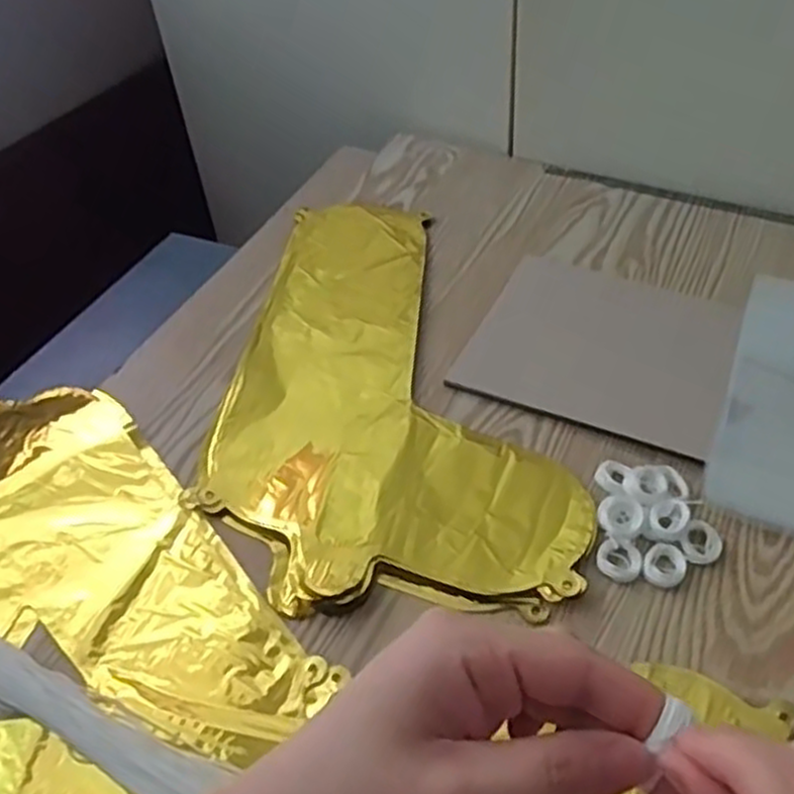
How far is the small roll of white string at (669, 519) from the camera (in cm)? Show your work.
Edge pixels: (668, 497), (668, 541)
Actual size ≈ 2.6 cm
Apparent size = 541 - 497 = 44 px
Focal length ≈ 790 px
Depth = focal length × actual size / apparent size = 790 × 2.6 / 44 = 46.7 cm
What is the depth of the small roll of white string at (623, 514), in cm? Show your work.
Edge pixels: (597, 517), (644, 517)
Actual size ≈ 2.8 cm
Apparent size = 644 - 597 = 47 px
Depth = focal length × actual size / apparent size = 790 × 2.8 / 47 = 47.1 cm
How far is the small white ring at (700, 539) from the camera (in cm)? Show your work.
Edge pixels: (700, 520), (700, 565)
Actual size ≈ 2.7 cm
Apparent size = 565 - 520 = 45 px
Depth = focal length × actual size / apparent size = 790 × 2.7 / 45 = 47.4 cm
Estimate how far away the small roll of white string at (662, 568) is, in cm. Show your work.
Edge pixels: (664, 543), (664, 588)
Actual size ≈ 2.7 cm
Apparent size = 588 - 543 = 45 px
Depth = focal length × actual size / apparent size = 790 × 2.7 / 45 = 47.4 cm
